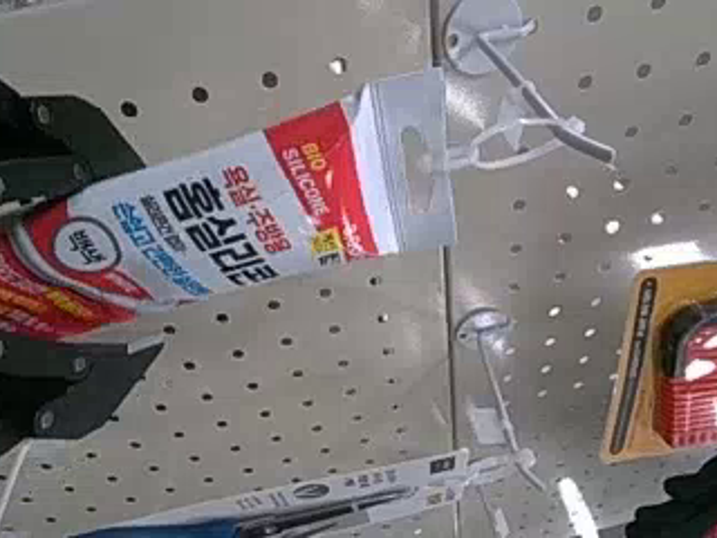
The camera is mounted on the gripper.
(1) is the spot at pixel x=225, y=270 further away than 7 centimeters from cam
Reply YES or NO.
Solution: YES
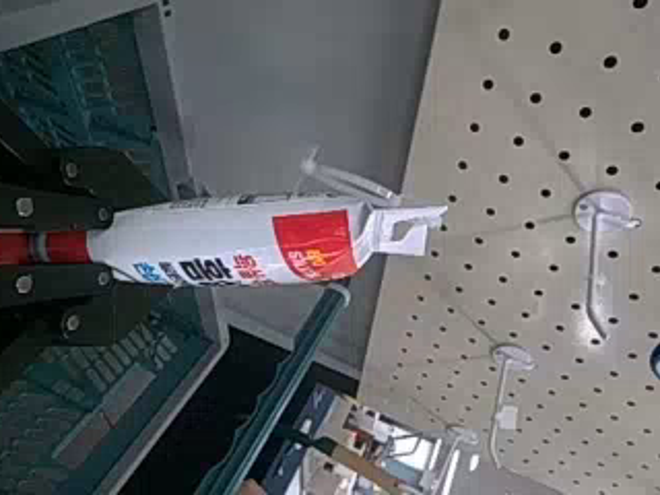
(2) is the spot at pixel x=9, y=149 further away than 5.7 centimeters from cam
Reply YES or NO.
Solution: YES
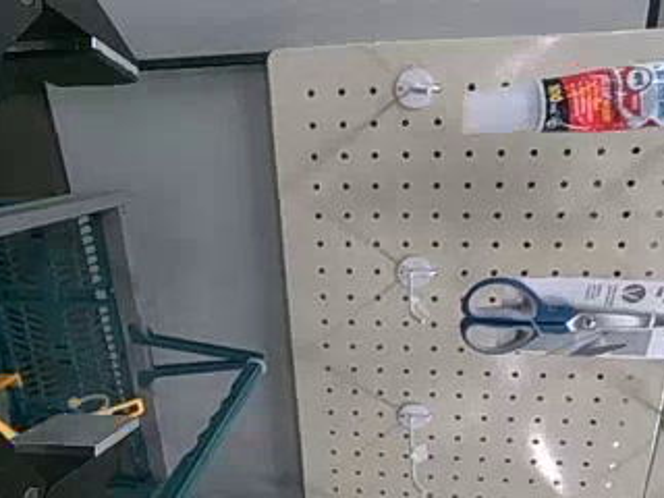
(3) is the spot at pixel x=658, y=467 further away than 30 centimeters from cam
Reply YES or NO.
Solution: YES
